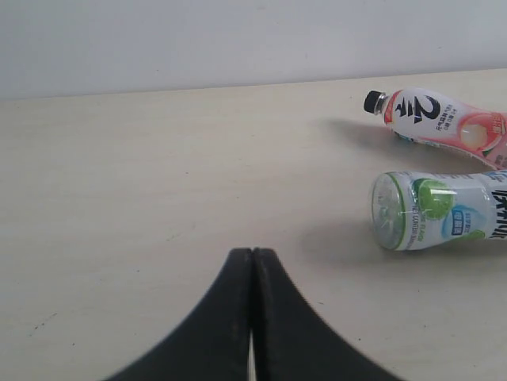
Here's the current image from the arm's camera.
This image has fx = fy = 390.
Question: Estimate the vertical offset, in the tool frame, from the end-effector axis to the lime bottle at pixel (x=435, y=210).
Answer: 2.6 inches down

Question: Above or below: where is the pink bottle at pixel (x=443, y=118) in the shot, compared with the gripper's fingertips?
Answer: above

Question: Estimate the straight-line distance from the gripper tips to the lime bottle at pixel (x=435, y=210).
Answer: 9.6 inches

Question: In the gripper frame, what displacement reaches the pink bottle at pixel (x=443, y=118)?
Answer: 8.8 inches to the right, 1.2 inches down and 14.1 inches forward

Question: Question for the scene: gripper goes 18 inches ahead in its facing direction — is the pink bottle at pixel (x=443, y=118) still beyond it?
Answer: no

